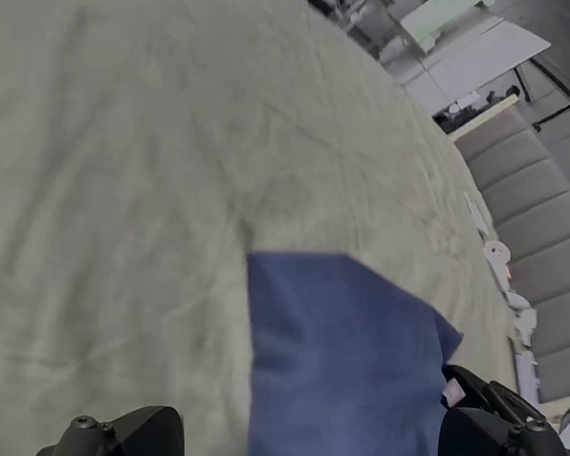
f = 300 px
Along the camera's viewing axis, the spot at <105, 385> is 8.5 cm out.
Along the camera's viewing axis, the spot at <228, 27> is 30.2 cm out.
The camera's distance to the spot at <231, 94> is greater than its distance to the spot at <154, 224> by 9.6 cm.
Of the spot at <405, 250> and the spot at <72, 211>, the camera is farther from the spot at <405, 250>.
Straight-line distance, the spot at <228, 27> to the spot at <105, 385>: 36.3 cm.
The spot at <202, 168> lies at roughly 16.8 cm from the camera.
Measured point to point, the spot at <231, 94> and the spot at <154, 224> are 14.3 cm apart.
